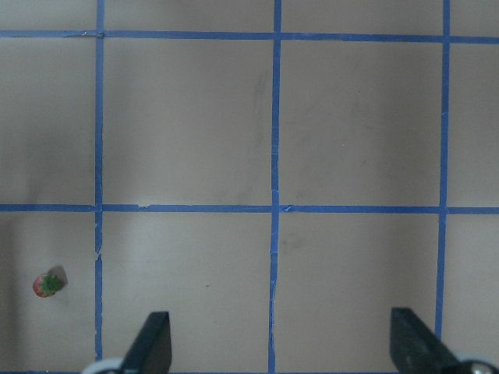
> How far forward is the strawberry at <47, 284>, measured from the fingertips along where the gripper points? (Unit: cm)
30.6 centimetres
> Exercise: find the lateral displacement from the fingertips to the strawberry at <47, 284>. (Unit: cm)
left: 28.4 centimetres
